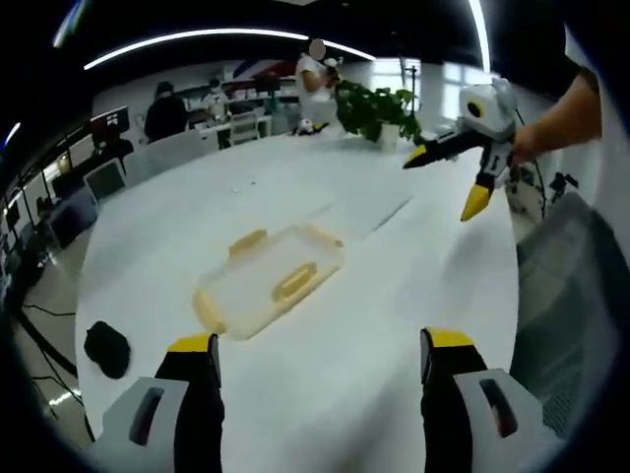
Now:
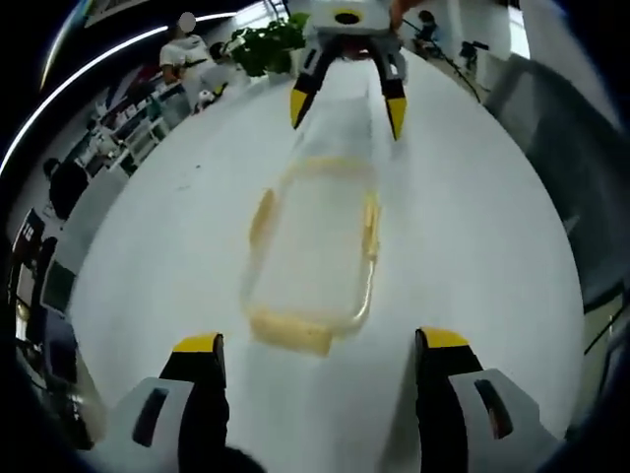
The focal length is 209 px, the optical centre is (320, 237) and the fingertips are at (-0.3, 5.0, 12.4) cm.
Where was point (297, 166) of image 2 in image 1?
[298, 226]
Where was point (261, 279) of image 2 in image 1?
[219, 278]
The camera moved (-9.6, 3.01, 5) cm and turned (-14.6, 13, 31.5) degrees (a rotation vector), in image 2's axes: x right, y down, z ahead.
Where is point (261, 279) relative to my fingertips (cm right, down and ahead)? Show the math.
Same point in image 1: (219, 278)
Lens distortion: small
Corrected for the turn = (219, 278) rotated by (14.6, -13, -31.5) degrees = (189, 292)
Shift in x = 189 - 261 = -72 px
Pixels from centre = 189 - 320 = -131 px
Depth = (focal length × move right - pixels from centre × move ahead) / shift = (209 × (-9.6) - (-131) × 5) / (-72) = (-2006.4 - (-655)) / (-72) = -1351.4 / (-72) = 18.8 cm
Right of the camera ≈ -5.5 cm
Down from the camera ≈ 3.9 cm
Offset = (right, down, depth) - fingertips = (-5.5, 3.9, 18.8) - (-0.3, 5.0, 12.4) = (-5.2, -1.1, 6.4) cm
Between the fingers? no
